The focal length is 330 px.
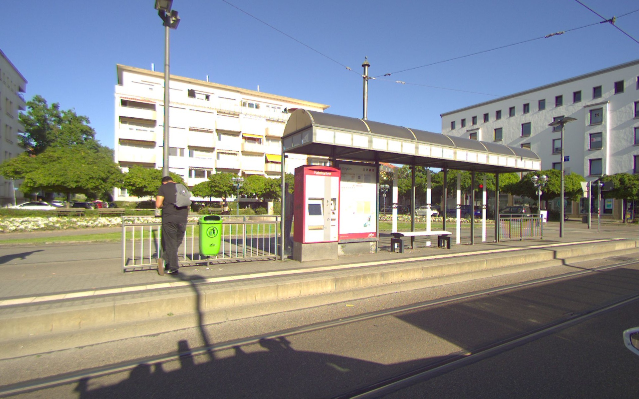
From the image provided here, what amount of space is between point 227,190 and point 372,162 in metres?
28.3

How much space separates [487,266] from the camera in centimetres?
727

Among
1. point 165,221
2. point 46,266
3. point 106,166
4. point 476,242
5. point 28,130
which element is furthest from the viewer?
point 28,130

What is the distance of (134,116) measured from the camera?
141 feet

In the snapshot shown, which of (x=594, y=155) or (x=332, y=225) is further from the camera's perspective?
(x=594, y=155)

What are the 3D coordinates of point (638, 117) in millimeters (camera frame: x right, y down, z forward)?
(36467, -9374, 37692)

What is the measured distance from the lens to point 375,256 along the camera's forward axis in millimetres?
7220

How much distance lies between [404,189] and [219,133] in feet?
101

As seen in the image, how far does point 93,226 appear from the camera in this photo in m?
15.2

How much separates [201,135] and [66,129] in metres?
30.7

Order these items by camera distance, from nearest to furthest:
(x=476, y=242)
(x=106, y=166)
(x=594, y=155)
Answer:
(x=476, y=242), (x=106, y=166), (x=594, y=155)

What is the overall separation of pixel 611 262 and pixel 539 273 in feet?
11.3

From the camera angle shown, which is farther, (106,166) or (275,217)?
(106,166)

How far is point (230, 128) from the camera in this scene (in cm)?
4978

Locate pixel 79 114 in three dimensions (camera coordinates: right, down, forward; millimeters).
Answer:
(-47843, -16567, 64535)

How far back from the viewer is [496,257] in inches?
297

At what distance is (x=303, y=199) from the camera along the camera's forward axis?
671 centimetres

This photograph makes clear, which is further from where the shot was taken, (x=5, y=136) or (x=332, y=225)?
(x=5, y=136)

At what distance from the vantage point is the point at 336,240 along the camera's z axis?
7605 mm

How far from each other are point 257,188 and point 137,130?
55.9 feet

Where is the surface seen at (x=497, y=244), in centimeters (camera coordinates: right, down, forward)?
(509, 120, 951)

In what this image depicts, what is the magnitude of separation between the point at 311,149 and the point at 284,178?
91 centimetres

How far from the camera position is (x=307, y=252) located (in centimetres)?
690
